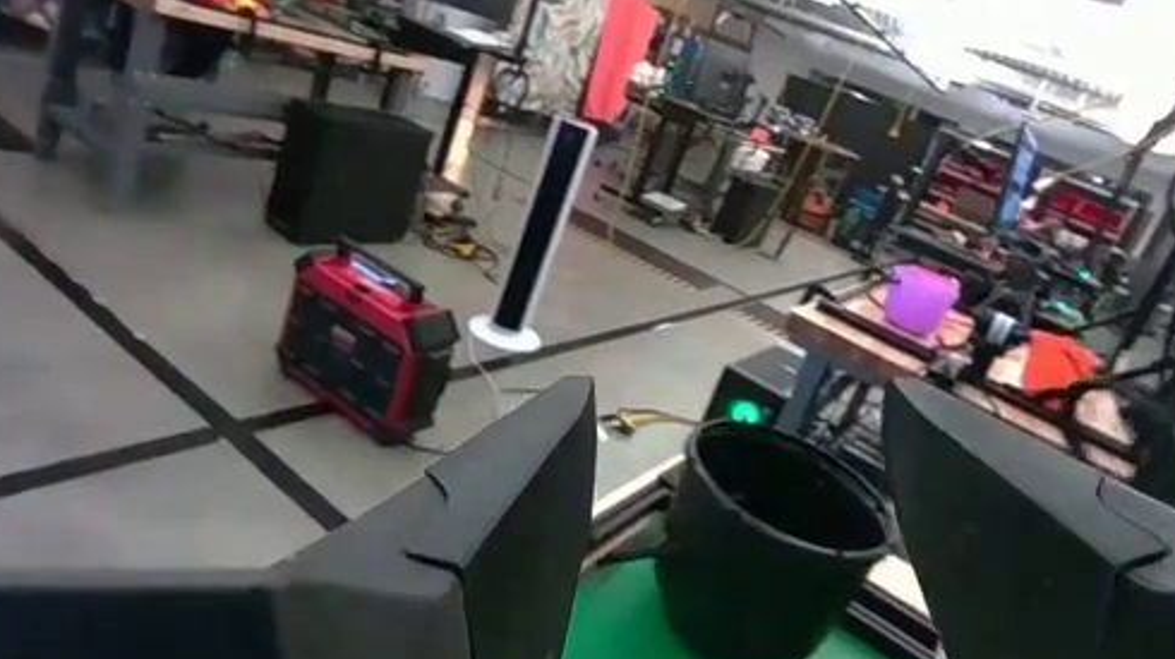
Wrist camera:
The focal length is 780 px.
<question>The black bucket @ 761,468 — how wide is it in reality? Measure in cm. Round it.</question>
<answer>That'd be about 15 cm.</answer>
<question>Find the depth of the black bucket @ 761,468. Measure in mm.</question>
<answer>Maybe 690 mm.</answer>
